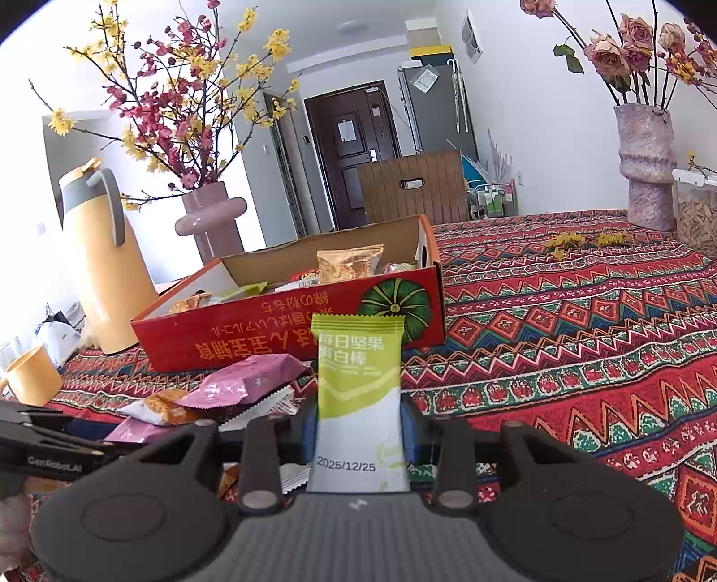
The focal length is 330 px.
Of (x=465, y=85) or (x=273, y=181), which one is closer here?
(x=465, y=85)

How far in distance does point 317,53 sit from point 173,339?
4.751m

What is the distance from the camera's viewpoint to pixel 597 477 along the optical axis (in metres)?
0.052

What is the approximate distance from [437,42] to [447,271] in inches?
144.68

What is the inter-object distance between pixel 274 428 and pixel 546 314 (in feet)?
0.875

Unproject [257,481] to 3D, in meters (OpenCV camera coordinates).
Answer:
(-0.021, 0.033, 0.062)

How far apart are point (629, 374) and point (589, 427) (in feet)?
0.208

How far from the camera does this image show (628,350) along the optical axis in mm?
193

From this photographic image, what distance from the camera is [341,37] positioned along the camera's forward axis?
2.929 meters

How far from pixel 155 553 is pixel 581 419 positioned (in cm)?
20.6

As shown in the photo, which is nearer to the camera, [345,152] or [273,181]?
[273,181]

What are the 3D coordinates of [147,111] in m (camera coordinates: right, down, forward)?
(-0.325, -0.326, 0.357)

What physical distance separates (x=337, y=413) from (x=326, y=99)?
492.7 cm

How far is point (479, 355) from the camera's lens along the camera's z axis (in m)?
0.244

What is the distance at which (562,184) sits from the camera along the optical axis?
1080mm

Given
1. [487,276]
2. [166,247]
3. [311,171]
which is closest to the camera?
[487,276]

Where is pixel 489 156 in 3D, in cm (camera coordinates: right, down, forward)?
(99.3, -127.5, 217.9)

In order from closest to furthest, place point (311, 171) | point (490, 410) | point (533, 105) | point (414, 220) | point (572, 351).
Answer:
1. point (490, 410)
2. point (572, 351)
3. point (414, 220)
4. point (533, 105)
5. point (311, 171)

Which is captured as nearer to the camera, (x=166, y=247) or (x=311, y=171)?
(x=166, y=247)

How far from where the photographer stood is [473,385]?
0.705ft

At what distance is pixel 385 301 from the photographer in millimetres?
252

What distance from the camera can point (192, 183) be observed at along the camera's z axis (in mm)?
481

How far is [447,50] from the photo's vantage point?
7.285 feet
